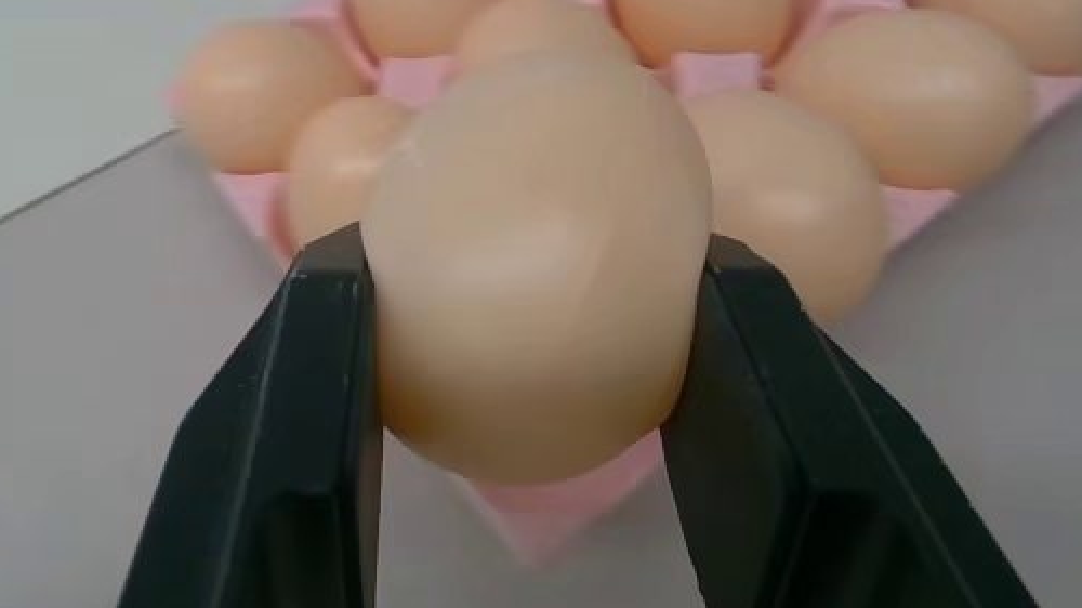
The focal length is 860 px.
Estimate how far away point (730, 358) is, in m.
0.073
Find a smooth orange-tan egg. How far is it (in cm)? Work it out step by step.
Position in the image: (258, 76)
Edges: (198, 147), (319, 33)
Apparent size = sqrt((319 - 198)**2 + (147 - 33)**2) = 166 px
Real size ~ 3.6 cm
Depth = focal length * real size / apparent size = 860 * 3.6 / 166 = 18.7 cm
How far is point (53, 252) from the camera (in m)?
0.207
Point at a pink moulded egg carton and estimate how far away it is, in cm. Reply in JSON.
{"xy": [537, 520], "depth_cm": 11.5}
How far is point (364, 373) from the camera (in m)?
0.070
